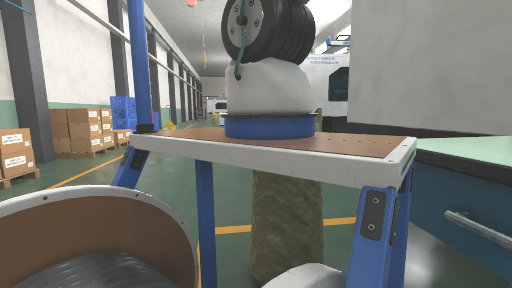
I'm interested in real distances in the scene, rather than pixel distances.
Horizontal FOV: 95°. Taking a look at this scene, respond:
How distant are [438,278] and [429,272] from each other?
0.048 m

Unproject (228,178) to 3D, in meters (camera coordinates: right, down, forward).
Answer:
(-0.360, 0.452, 3.079)

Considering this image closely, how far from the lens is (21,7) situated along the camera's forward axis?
3.789 m

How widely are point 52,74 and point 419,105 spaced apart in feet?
20.822

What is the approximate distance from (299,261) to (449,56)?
115.2cm

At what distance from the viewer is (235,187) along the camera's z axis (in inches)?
106.88

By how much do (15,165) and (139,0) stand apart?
3710 mm

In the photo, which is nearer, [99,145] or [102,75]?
[99,145]

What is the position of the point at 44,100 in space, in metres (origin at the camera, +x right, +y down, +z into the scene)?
(-3.776, -0.777, 4.197)

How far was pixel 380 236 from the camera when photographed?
0.203 metres

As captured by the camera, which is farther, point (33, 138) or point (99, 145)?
point (99, 145)

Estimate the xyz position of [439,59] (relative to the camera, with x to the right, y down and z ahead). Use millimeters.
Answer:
(857, -395, 1098)

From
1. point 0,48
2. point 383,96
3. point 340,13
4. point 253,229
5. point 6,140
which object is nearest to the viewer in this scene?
point 253,229

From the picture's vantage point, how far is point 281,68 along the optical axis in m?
0.384

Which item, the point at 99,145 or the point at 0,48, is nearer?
the point at 0,48

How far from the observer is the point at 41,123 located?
13.491 feet

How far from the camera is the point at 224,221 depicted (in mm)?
1884

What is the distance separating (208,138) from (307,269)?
0.849 ft

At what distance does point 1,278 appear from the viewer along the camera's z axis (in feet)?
1.094

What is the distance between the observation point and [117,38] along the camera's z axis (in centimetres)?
744.0

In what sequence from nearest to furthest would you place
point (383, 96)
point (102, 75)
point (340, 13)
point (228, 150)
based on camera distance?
point (228, 150) → point (383, 96) → point (102, 75) → point (340, 13)

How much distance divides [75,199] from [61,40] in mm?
6634

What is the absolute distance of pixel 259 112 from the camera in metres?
0.371
